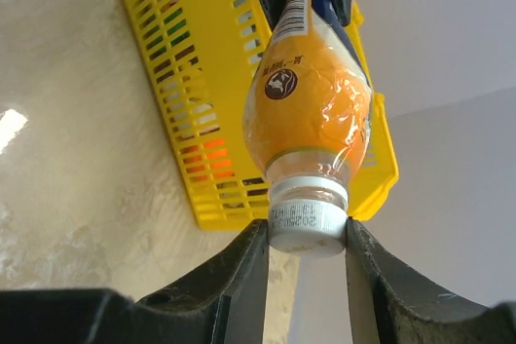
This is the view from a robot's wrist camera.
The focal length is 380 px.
Operator: In a straight line, how far is the white cap from the fingertips? In mm, please. Just the number.
Robot: 16
